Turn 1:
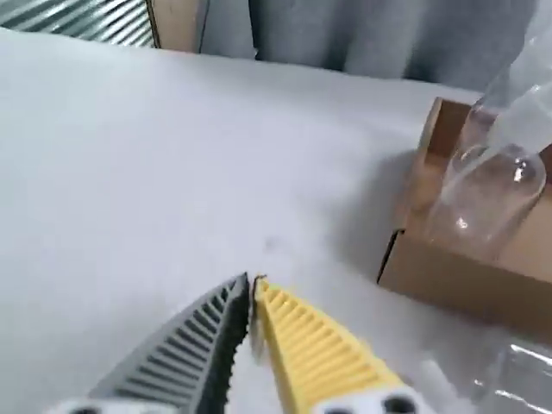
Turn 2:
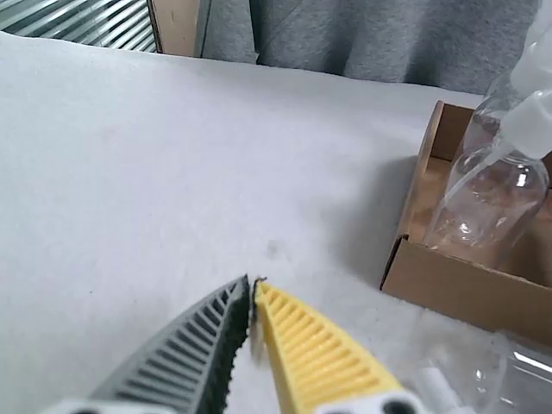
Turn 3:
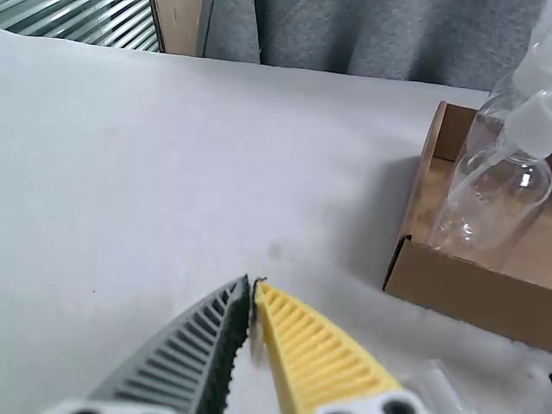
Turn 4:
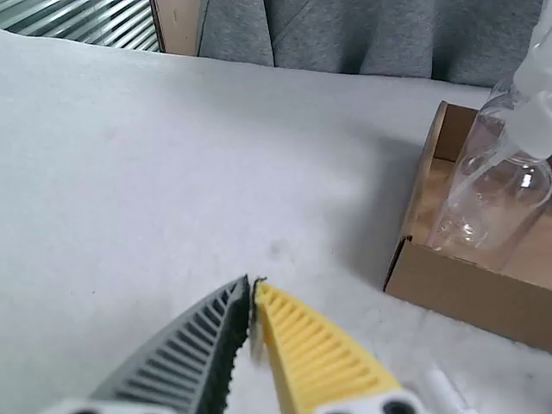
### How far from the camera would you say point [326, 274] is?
approximately 25.6 centimeters

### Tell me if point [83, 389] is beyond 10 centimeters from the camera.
yes

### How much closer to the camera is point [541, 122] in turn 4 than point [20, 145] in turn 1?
16.1 centimeters

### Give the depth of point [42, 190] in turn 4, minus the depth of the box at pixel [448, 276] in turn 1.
10.0 centimeters

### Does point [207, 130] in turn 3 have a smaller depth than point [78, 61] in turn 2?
yes

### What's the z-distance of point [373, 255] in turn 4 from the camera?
approximately 26.9 centimeters

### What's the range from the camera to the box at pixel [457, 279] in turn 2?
approximately 20.3 centimeters

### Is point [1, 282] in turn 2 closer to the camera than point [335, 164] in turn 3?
yes

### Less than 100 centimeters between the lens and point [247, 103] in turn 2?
yes

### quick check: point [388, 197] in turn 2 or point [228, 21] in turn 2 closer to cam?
point [388, 197] in turn 2

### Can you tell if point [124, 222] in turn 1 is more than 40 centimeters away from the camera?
no

